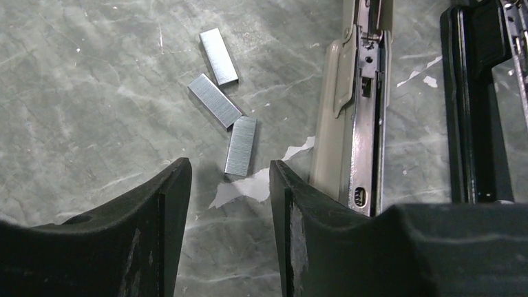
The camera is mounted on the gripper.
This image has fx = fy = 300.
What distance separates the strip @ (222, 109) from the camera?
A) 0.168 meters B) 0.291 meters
A
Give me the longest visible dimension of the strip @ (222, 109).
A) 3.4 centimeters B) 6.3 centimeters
A
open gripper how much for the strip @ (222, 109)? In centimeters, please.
1.2 centimeters.
